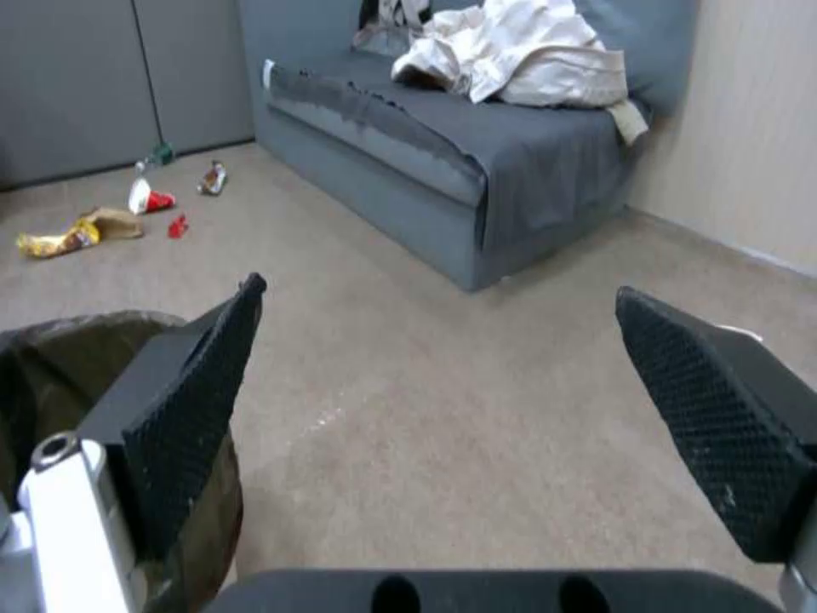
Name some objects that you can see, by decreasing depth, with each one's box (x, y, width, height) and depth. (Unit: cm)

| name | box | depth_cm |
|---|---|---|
| green plastic bottle | [135, 142, 40, 33] | 165.8 |
| red and white cup | [128, 177, 48, 38] | 131.0 |
| yellow snack wrapper | [16, 208, 127, 51] | 119.2 |
| white cloth | [391, 0, 256, 142] | 101.3 |
| gray cushion | [271, 51, 359, 199] | 92.3 |
| gray sofa | [240, 0, 396, 291] | 84.3 |
| black trash bag bin | [0, 311, 243, 301] | 43.5 |

